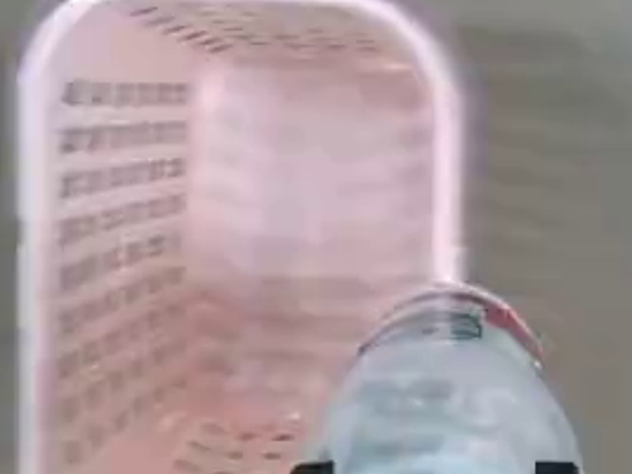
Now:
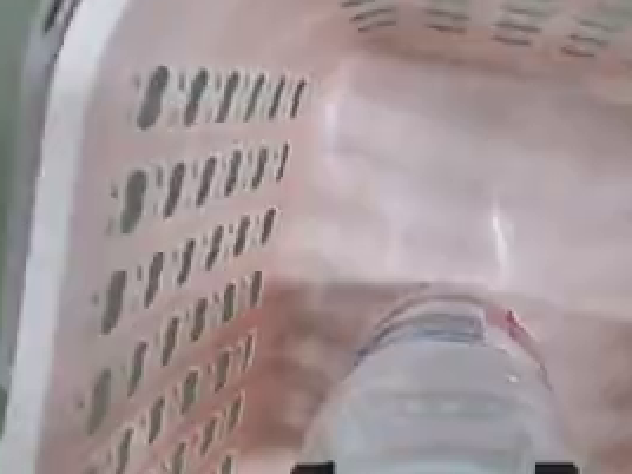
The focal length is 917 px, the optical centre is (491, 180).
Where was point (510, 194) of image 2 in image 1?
[317, 135]
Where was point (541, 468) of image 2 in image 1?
on the gripper
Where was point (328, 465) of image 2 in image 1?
on the gripper
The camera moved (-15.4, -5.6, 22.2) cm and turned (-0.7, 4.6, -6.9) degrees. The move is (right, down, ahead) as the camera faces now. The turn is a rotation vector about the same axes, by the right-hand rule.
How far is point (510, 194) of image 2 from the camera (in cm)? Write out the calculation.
In image 1: (317, 135)
Lens distortion: small
Corrected for the turn = (317, 135) rotated by (0.7, -4.6, 6.9) degrees = (247, 97)
Parallax in x = 247 - 510 = -263 px
Pixels from centre = 247 - 491 = -244 px
Depth = (focal length * move right - pixels from centre * move ahead) / parallax = (917 * (-15.4) - (-244) * 22.2) / (-263) = (-14121.8 - (-5416.8)) / (-263) = -8705 / (-263) = 33.1 cm
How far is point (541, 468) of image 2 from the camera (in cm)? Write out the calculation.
In image 1: it moves with the camera, so can't triangulate
Depth ~ 14.4 cm
